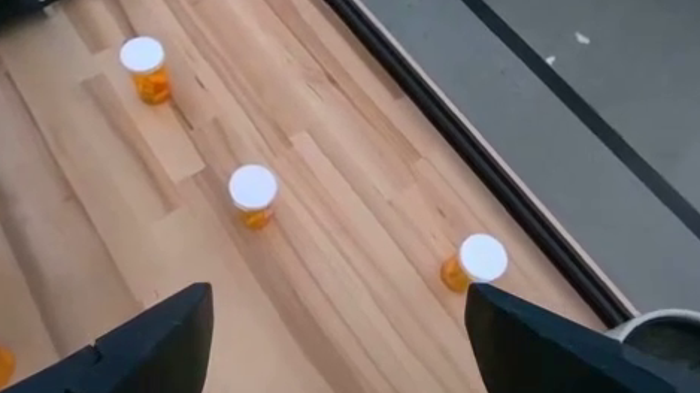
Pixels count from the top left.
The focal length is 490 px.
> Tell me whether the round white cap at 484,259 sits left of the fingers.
No.
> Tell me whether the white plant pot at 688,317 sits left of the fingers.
No.
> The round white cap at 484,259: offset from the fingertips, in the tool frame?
Right 16.0 cm, then down 13.7 cm, then forward 31.1 cm.
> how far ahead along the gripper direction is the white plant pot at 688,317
22.1 cm.
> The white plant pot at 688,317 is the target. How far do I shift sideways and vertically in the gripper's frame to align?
Right 28.6 cm, then down 14.4 cm.
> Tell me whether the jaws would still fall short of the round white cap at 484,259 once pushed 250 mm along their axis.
Yes.
